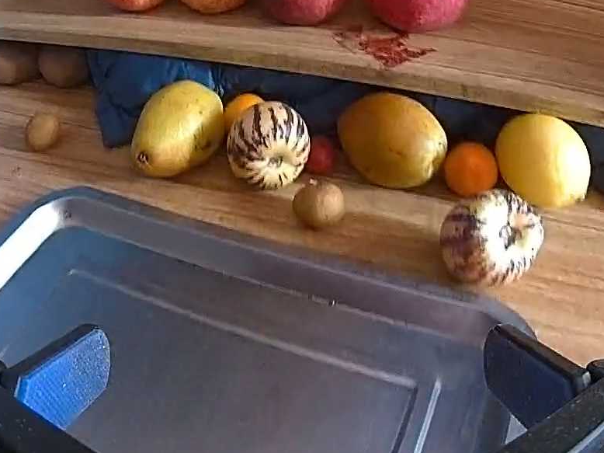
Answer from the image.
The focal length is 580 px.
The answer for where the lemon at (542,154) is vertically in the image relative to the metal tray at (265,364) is up.
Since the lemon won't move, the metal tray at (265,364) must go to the right in the image to meet it.
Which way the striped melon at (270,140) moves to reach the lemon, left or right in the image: right.
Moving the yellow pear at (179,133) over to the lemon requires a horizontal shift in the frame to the right.
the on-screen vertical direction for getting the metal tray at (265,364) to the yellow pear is up
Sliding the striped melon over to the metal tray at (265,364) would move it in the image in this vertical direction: down.
